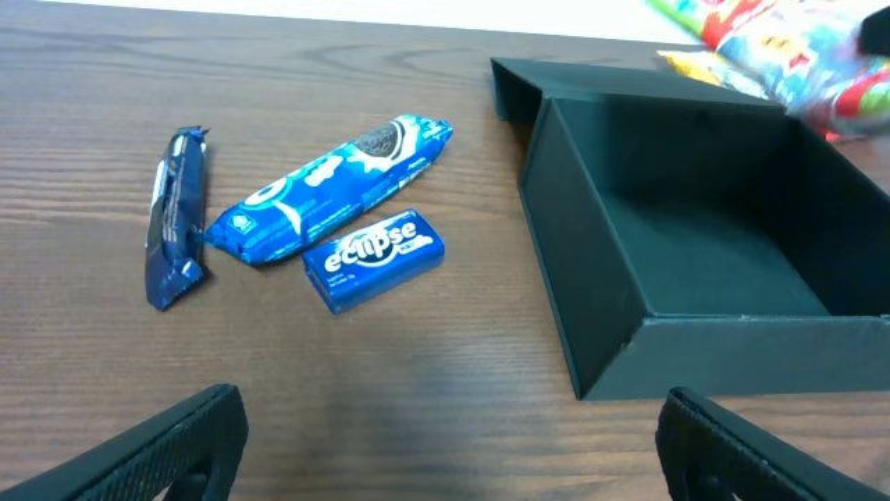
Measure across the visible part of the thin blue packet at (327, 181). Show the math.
True span ≈ 4.2 cm
Opposite edges: (316, 160), (348, 220)
Span in pixels = √((348 - 316)² + (220 - 160)²) = 68 px
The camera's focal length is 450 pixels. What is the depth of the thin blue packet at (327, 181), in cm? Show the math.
Distance from the camera = focal length × true span / span in pixels = 450 × 4.2 / 68 = 27.8 cm
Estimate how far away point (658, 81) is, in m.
0.385
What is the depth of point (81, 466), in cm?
6.1
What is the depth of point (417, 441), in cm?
21.7
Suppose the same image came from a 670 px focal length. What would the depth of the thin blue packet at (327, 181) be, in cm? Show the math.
Distance from the camera = focal length × true span / span in pixels = 670 × 4.2 / 68 = 41.4 cm
